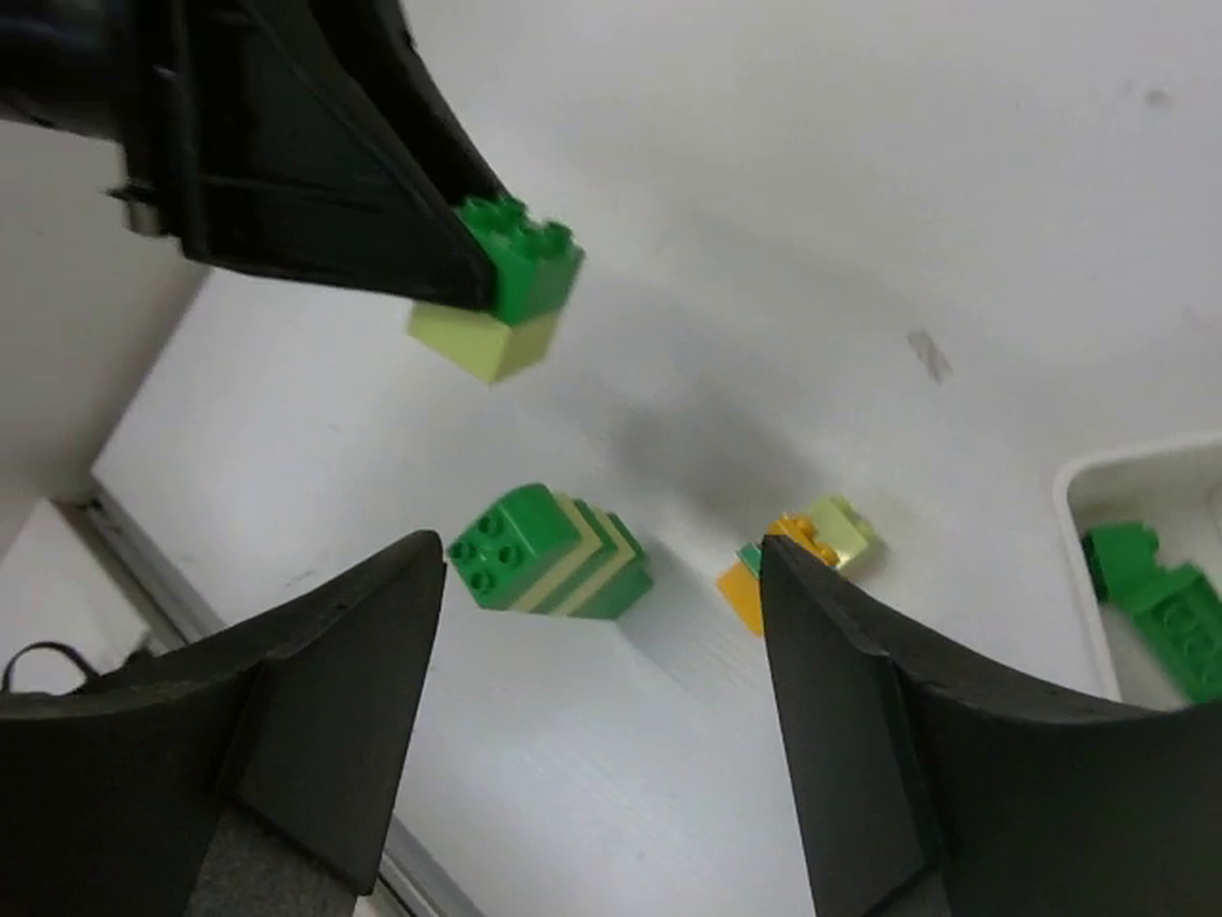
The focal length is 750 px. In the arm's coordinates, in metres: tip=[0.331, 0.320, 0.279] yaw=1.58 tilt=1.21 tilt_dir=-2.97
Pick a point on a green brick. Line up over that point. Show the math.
Green brick: at (524, 533)
Where the gripper would land: (827, 631)
Error right in the image ≈ -0.093 m
Error up in the image ≈ 0.033 m
Image right, in the arm's axes = (cos(yaw), sin(yaw)) = (cos(1.58), sin(1.58)) = (-0.009, 1.000)
Image up, in the arm's axes = (-sin(yaw), cos(yaw)) = (-1.000, -0.009)
Move = error right × image right + error up × image up = -0.093 × (-0.009, 1.000) + 0.033 × (-1.000, -0.009) = (-0.032, -0.093) m
New position = tip + move = (0.331, 0.320) + (-0.032, -0.093) = (0.299, 0.227) m
Distance to move = √((-0.032)² + (-0.093)²) = 0.098 m
Lined up to begin with (within 0.02 m)? 0.098 ≥ 0.02, so no
